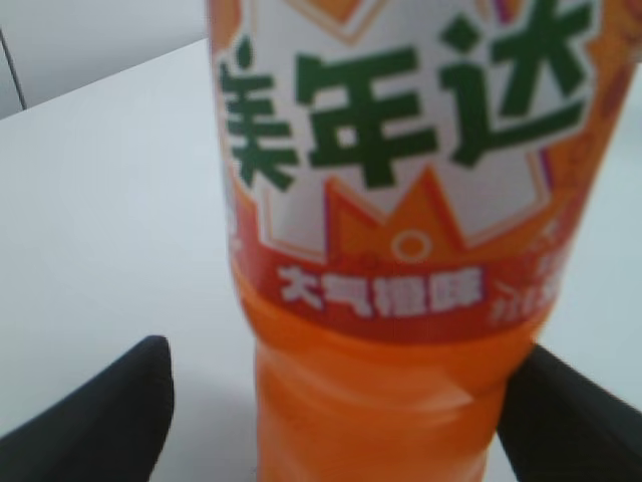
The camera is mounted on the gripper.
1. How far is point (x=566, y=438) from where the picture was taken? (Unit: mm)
approx. 88 millimetres
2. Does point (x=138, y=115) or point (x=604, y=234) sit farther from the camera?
point (x=138, y=115)
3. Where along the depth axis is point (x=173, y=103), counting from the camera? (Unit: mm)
approx. 359 millimetres
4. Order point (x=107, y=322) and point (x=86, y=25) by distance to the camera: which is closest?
point (x=107, y=322)
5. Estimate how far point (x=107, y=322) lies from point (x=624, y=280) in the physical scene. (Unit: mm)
approx. 212 millimetres
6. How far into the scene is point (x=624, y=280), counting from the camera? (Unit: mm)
approx. 212 millimetres
